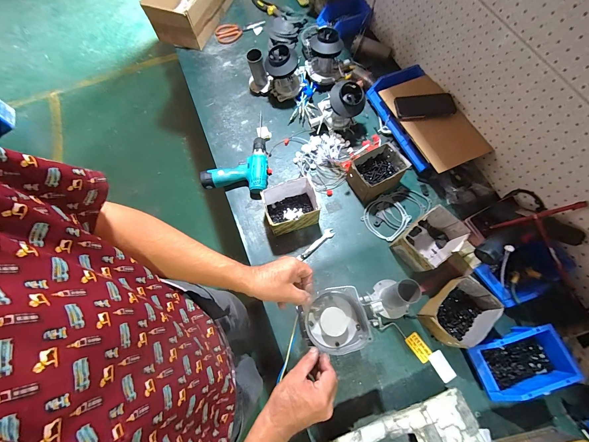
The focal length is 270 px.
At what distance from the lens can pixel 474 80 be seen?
72.7cm

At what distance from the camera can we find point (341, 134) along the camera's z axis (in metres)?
0.878

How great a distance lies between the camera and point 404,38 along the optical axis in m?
0.910

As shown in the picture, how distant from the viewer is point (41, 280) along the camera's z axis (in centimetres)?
19.6

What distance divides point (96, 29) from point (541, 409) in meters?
3.174

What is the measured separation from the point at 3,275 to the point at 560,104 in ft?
2.922

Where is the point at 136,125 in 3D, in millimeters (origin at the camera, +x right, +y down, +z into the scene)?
(-1071, -650, 1798)

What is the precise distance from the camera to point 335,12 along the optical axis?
103.7 cm

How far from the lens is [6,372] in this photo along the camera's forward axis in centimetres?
15.3

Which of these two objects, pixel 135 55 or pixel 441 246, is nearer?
pixel 441 246

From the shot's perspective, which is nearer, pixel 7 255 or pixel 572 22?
pixel 7 255

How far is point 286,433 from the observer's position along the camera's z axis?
396mm

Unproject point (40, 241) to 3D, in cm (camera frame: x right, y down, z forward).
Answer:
(-21.1, 1.7, 22.0)

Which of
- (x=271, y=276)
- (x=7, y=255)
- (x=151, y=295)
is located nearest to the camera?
(x=7, y=255)

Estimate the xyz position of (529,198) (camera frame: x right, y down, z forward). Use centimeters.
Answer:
(61.5, -6.0, 69.5)

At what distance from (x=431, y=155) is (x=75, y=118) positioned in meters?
2.193

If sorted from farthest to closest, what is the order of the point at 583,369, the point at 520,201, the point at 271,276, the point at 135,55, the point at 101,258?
the point at 135,55, the point at 520,201, the point at 583,369, the point at 271,276, the point at 101,258

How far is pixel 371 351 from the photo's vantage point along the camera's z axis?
66.1 cm

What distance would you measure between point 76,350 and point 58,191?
181 mm

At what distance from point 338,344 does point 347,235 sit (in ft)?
1.096

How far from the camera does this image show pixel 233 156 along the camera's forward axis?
87.6cm

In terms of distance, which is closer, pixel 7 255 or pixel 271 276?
pixel 7 255

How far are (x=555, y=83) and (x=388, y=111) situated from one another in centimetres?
39.3
